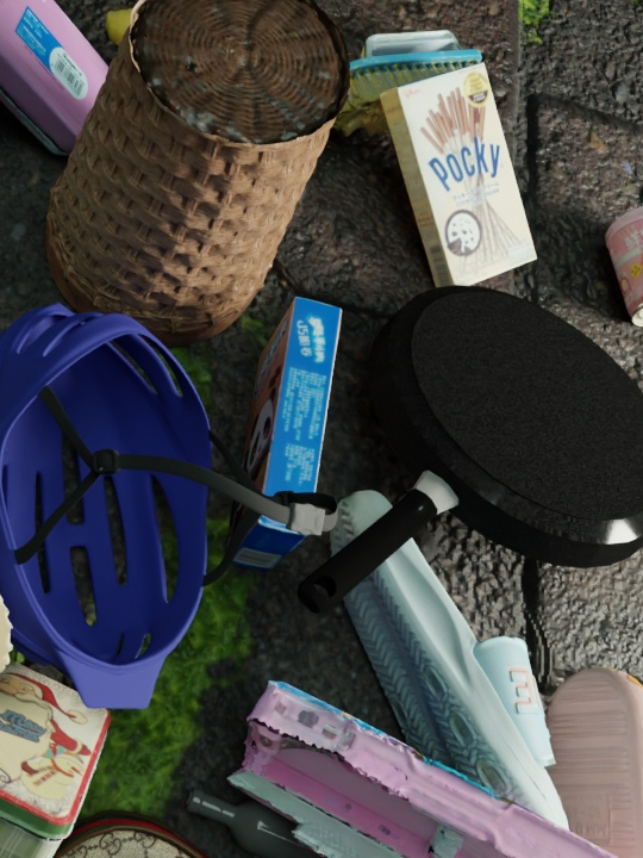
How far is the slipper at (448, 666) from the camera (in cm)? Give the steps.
Opposite edges: (349, 495), (563, 828)
True size across the line of sight ≈ 23.7 cm
Size in the image = sqrt((563 - 349)^2 + (828 - 495)^2) = 396 px
Focal length ≈ 1090 px
Distance from the camera = focal length * true size / size in the image = 1090 * 23.7 / 396 = 65.2 cm
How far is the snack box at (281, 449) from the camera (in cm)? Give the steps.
Opposite edges: (305, 298), (266, 569)
True size across the line of sight ≈ 17.0 cm
Size in the image = sqrt((305 - 266)^2 + (569 - 298)^2) = 274 px
Distance from the camera = focal length * true size / size in the image = 1090 * 17.0 / 274 = 67.6 cm
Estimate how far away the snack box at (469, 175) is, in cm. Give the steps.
Opposite edges: (430, 77), (489, 278)
True size across the line of sight ≈ 15.3 cm
Size in the image = sqrt((489 - 430)^2 + (278 - 77)^2) = 209 px
Distance from the camera = focal length * true size / size in the image = 1090 * 15.3 / 209 = 79.8 cm
